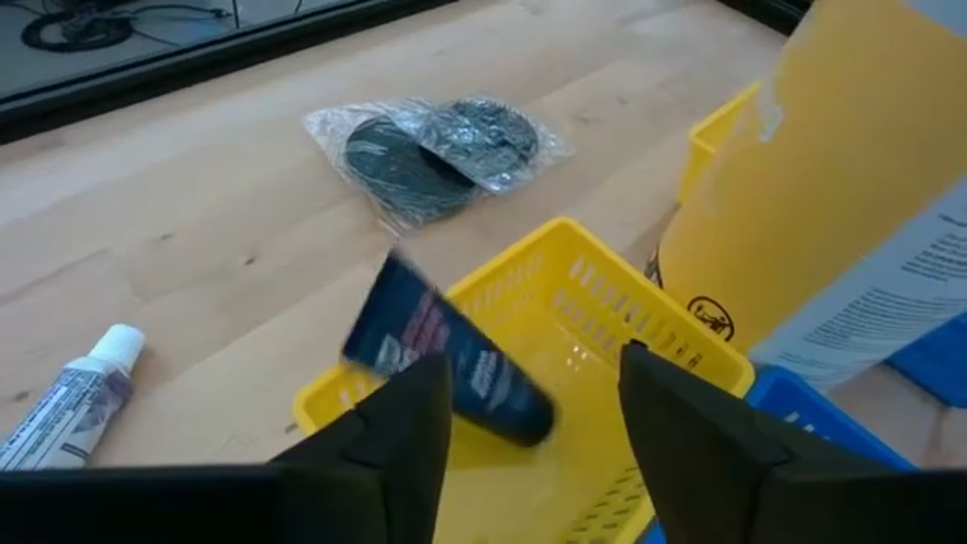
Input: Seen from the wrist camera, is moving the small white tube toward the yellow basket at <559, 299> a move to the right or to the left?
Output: Right.
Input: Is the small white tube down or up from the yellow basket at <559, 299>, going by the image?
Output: Down.
